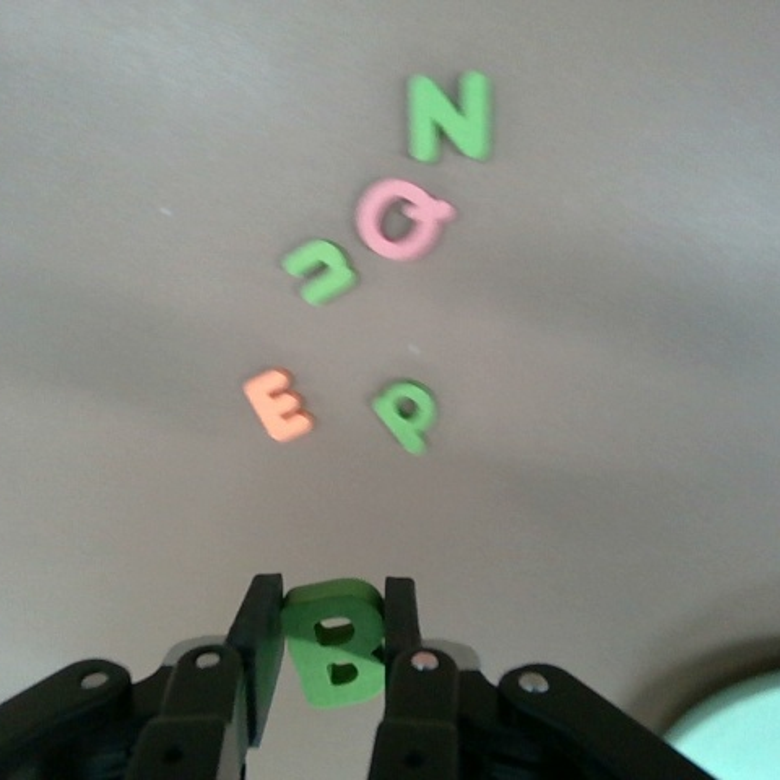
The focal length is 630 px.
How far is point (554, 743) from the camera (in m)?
0.10
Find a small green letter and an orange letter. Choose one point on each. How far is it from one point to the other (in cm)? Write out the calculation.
Small green letter: at (465, 125), depth ≈ 24.9 cm
Orange letter: at (280, 413), depth ≈ 29.8 cm
Gap in the image plane ≈ 14.1 cm
Depth gap = 29.8 - 24.9 = 4.9 cm
Straight-line distance = √(gap in the image plane² + depth gap²) = √(14.1² + 4.9²) = 14.9 cm
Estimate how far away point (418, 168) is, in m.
0.26
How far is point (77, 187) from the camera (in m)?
0.28
